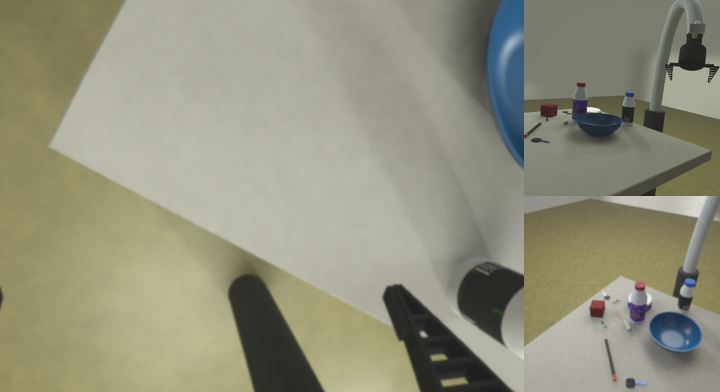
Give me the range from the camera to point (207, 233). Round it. about 45 in
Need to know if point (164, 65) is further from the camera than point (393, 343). nope
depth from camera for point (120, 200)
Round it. about 43 in
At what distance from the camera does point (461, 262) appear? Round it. about 13 in
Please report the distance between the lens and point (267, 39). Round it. about 12 in
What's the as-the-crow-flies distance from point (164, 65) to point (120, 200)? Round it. about 33 in
